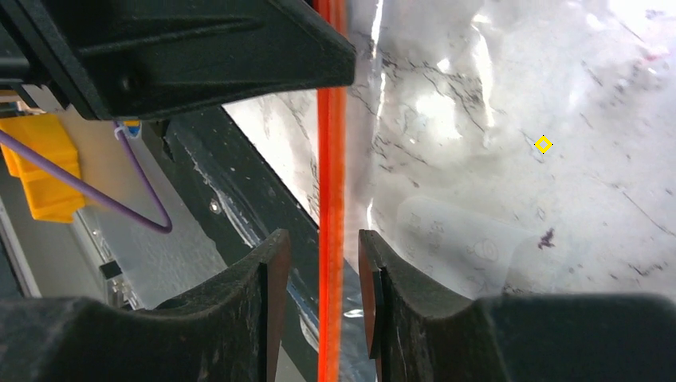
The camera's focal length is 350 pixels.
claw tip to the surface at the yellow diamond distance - 8.9 cm
